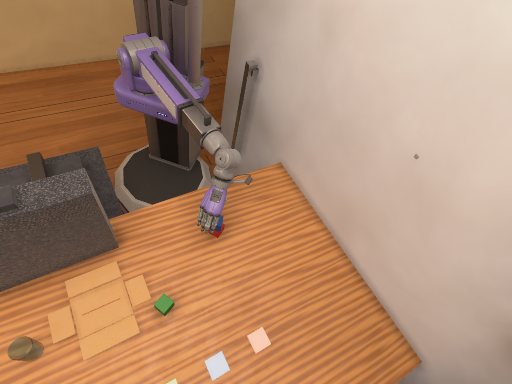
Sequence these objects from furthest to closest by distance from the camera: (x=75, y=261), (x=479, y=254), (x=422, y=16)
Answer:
(x=75, y=261)
(x=479, y=254)
(x=422, y=16)

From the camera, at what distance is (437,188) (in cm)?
77.1

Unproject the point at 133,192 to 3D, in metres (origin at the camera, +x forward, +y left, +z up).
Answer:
(1.738, 0.723, -0.003)

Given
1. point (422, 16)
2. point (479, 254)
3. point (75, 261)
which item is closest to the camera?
point (422, 16)

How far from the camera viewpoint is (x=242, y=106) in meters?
1.47

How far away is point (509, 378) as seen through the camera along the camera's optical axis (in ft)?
2.51

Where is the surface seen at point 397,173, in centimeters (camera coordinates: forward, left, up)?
(86.2, -41.4, 5.4)

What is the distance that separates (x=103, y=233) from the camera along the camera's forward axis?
36.57 inches

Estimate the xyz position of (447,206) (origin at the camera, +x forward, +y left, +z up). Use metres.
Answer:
(0.763, -0.496, -0.038)

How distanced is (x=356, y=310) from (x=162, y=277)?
27.83 inches

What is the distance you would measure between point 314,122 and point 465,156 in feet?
1.74

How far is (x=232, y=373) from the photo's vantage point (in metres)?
0.90

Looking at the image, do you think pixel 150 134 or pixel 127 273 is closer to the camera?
pixel 127 273

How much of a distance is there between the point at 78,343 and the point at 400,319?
105.2 cm

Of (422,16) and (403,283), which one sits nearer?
(422,16)

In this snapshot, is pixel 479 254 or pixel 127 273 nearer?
pixel 479 254

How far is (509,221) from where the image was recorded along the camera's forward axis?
650mm

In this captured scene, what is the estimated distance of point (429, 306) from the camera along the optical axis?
36.09 inches

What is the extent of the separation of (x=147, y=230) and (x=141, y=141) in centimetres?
137.7

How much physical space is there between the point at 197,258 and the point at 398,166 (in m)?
0.74

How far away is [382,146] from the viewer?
0.88 m

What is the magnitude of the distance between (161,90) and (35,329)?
0.84 metres

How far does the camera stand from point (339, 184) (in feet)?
3.60
